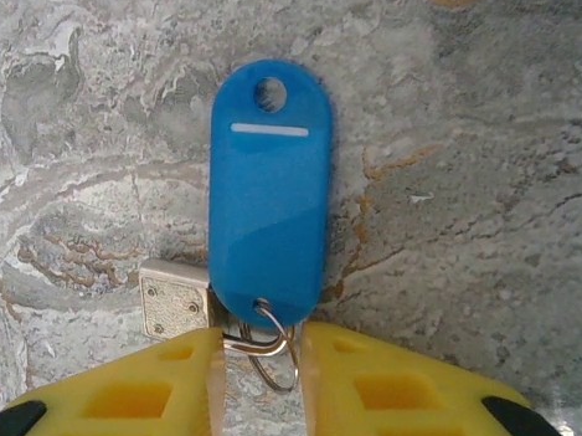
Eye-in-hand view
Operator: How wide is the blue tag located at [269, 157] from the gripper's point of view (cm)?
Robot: 2.1 centimeters
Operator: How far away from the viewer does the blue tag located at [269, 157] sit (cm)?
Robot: 8.2 centimeters
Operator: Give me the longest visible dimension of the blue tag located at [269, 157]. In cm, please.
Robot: 4.8 centimeters
